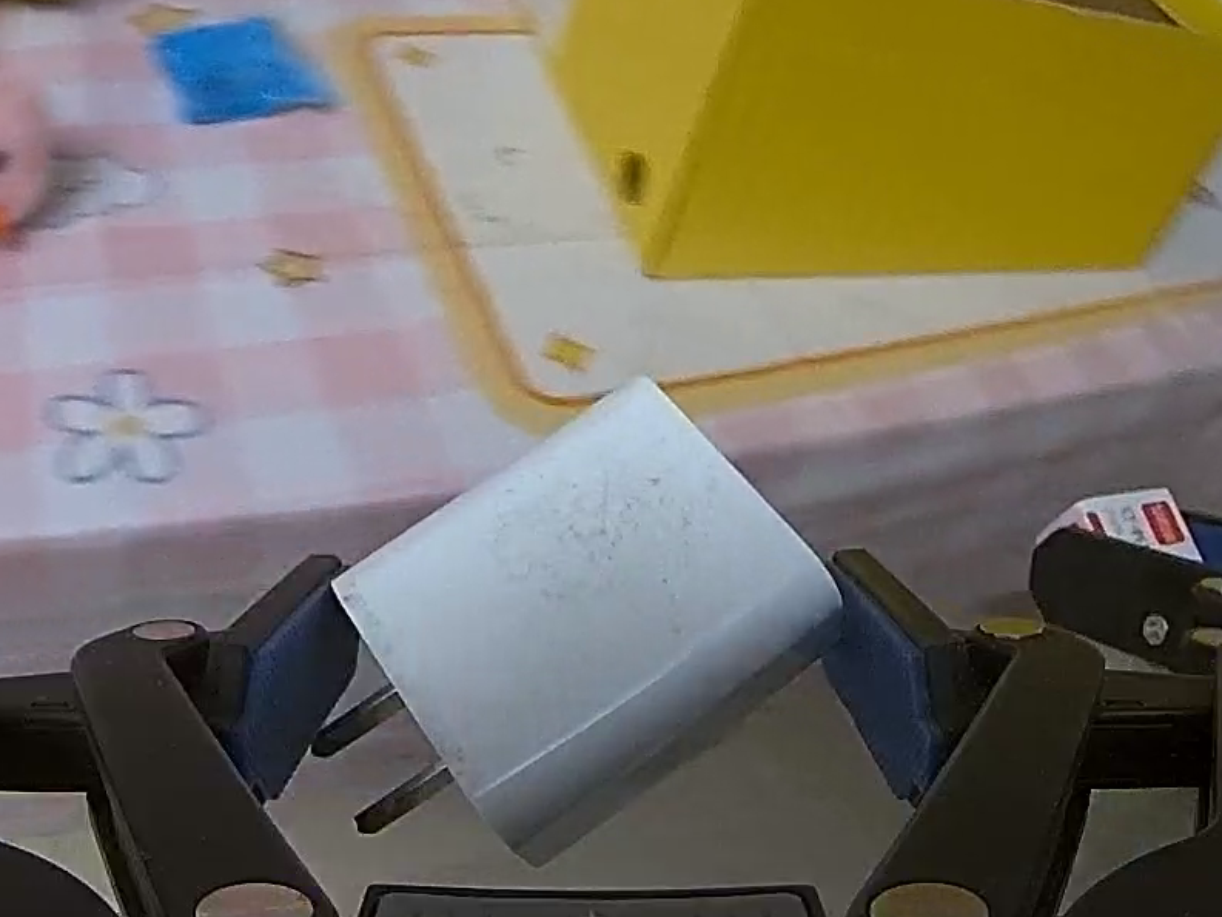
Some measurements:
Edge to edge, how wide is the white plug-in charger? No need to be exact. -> 46 millimeters
